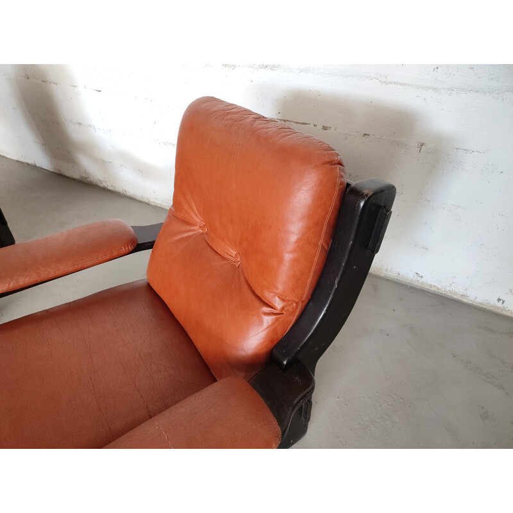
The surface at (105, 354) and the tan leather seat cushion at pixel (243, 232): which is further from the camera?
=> The surface at (105, 354) is deeper.
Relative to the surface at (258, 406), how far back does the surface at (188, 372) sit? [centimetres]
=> Roughly 19.9 cm farther from the camera.
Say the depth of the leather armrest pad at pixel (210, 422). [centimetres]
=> The depth is 64.1 cm.
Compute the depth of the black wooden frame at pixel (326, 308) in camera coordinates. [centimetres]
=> That's 70.7 cm.
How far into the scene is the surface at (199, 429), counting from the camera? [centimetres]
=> The surface at (199, 429) sits about 63.3 cm away.
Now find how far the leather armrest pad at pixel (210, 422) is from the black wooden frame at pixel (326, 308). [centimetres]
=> Estimated: 25.1 cm.
